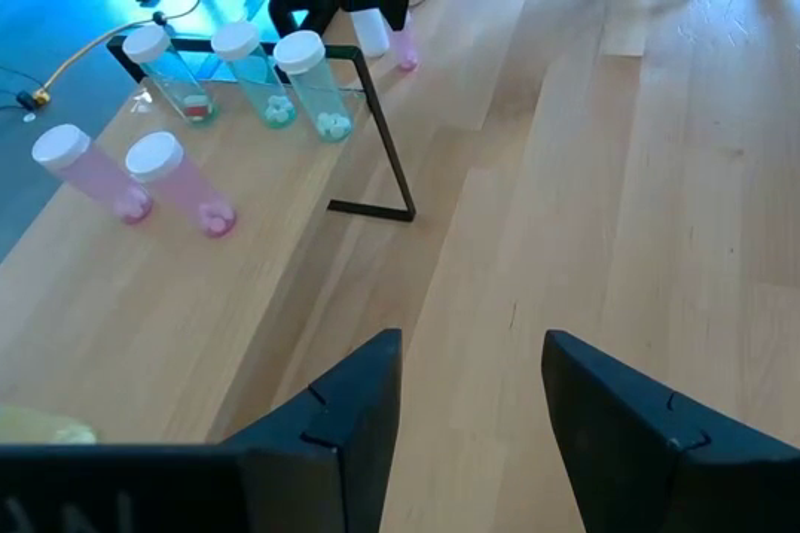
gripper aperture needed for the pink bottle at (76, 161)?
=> roughly 0.024 meters
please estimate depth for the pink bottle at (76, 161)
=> Looks like 0.257 meters.
